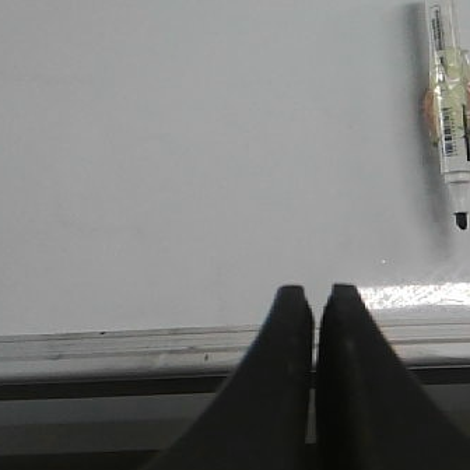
pointing line of jaws within 0.033 metres of the marker no
What's the approach-axis offset to the marker from the fingertips? Answer in a sentence. The approach depth from the fingertips to the marker is about 0.219 metres.
